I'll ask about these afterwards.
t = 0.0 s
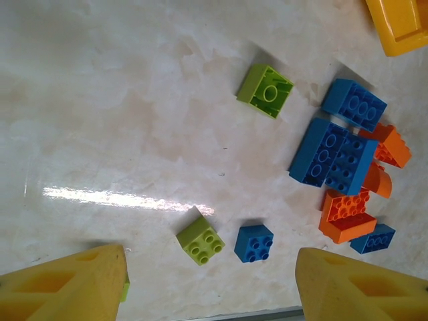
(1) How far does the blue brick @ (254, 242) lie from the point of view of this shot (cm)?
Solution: Depth: 26.1cm.
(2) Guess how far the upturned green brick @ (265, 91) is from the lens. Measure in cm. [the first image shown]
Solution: Around 21.1cm.
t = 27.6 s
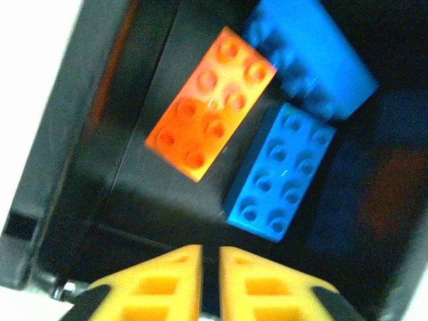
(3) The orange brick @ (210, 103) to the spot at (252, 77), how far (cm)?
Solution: 2.3cm
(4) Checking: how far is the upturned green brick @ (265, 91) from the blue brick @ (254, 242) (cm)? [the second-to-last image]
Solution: Looks like 14.6cm.
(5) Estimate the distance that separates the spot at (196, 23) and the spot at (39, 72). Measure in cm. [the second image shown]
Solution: Roughly 8.3cm in a straight line.
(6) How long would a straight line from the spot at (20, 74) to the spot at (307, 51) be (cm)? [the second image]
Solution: The distance is about 13.7cm.
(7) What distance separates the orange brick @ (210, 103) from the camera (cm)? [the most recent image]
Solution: 12.2cm or so.
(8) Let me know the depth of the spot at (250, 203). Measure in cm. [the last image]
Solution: It's roughly 13.4cm from the lens.
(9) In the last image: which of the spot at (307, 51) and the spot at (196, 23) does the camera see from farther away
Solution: My answer is the spot at (196, 23).
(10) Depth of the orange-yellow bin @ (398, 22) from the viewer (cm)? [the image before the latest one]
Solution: 21.3cm from the camera.
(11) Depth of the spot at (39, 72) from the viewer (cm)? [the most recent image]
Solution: Maybe 13.0cm.
